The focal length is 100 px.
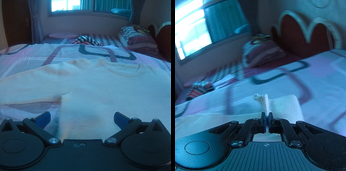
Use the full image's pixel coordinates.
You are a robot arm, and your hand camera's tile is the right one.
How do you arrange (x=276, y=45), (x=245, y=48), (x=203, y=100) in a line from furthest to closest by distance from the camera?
(x=245, y=48) → (x=276, y=45) → (x=203, y=100)

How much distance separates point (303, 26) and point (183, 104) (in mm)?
1130

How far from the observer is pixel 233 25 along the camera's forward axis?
5.477 feet

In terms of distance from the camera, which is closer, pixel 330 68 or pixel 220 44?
pixel 330 68

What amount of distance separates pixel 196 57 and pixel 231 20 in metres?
0.984

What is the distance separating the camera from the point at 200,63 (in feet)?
5.302

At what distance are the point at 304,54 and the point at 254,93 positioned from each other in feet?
2.893

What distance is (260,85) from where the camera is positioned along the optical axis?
1.126 ft

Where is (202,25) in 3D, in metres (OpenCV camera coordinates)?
(-1.173, -1.207, 1.430)

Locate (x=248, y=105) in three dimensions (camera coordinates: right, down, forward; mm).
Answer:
(-34, 58, 278)

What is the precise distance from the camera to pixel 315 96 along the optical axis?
0.232 meters

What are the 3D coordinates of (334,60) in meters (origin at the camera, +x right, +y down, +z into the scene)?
(0.347, -0.125, 0.353)

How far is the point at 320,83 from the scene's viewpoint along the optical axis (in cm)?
26.7

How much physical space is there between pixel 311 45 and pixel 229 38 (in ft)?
4.639

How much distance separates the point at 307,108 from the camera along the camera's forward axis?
21.1cm

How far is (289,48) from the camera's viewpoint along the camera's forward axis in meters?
1.217

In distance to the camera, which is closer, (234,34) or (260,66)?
(260,66)

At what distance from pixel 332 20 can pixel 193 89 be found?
53.00 inches

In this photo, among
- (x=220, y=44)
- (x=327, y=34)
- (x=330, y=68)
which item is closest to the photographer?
(x=330, y=68)

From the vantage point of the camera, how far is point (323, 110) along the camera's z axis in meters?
0.190

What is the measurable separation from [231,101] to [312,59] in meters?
0.405

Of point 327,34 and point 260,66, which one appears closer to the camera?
point 327,34

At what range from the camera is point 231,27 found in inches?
65.95
